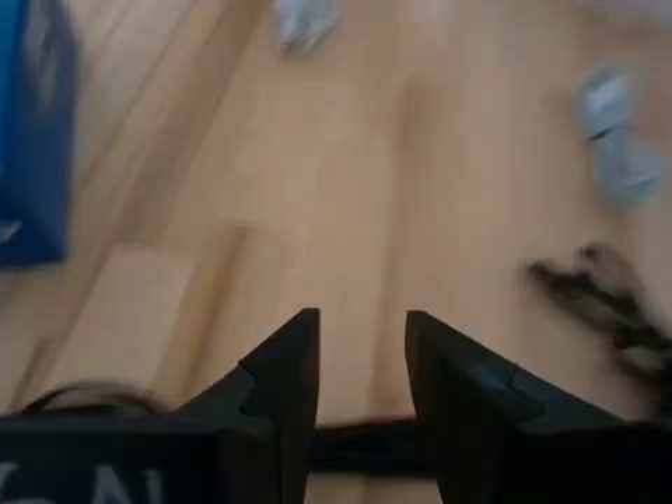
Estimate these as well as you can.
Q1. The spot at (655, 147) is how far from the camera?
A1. About 0.299 m

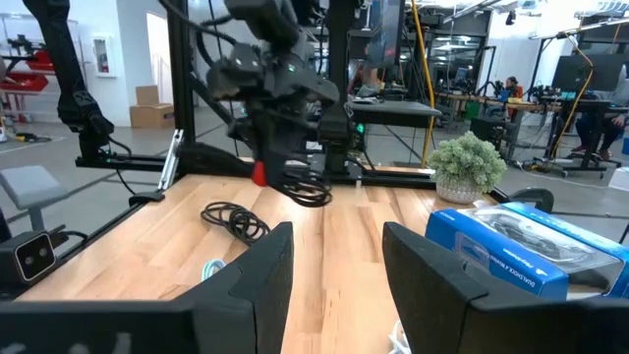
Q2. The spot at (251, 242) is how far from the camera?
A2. About 0.468 m

